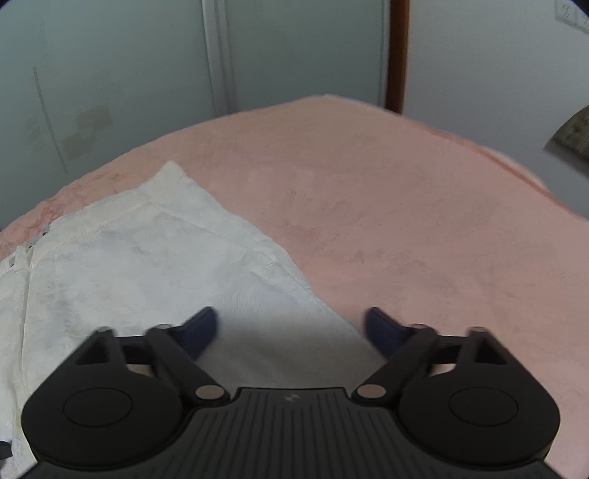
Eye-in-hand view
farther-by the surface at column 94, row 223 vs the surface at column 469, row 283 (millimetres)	31
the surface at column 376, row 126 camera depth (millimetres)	339
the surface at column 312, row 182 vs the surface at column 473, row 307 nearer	surface at column 473, row 307
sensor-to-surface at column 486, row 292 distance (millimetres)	151
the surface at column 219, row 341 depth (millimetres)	126
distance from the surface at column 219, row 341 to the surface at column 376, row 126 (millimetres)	336
